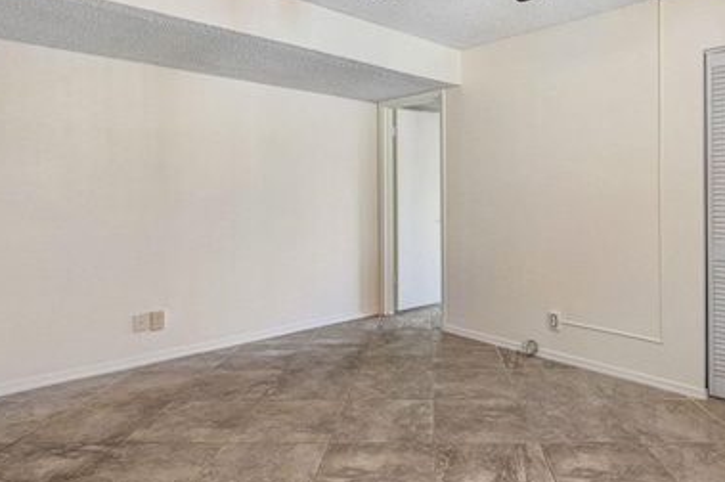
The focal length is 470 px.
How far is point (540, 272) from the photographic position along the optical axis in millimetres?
3400

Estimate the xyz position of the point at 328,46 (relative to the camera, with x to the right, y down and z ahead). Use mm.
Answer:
(-200, -1292, 3070)

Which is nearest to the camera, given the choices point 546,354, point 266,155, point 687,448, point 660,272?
point 687,448

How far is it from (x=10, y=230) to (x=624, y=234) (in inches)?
153

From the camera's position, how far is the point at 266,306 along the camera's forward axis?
14.1 feet

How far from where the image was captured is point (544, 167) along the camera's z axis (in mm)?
3290

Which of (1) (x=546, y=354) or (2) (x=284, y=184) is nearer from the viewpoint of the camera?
(1) (x=546, y=354)

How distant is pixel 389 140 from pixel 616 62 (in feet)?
7.85

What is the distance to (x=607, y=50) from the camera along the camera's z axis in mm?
2840

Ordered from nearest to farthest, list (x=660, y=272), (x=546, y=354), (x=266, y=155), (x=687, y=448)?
(x=687, y=448) < (x=660, y=272) < (x=546, y=354) < (x=266, y=155)

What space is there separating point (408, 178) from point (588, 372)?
2.57 m

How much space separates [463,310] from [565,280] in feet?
3.35

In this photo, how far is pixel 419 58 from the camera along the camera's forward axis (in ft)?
11.6

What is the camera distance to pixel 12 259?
10.9ft

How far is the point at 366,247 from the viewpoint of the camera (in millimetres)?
4883

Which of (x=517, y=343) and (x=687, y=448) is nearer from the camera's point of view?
(x=687, y=448)

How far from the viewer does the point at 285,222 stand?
4371mm

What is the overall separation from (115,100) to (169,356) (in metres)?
1.90

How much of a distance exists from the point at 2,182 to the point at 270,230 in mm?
1768

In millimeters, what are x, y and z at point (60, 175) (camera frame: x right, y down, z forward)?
(-1927, -460, 3410)

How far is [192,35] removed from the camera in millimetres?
2892

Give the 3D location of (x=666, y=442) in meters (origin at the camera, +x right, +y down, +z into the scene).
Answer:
(1.48, 0.97, 2.15)

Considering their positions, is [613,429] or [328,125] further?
[328,125]
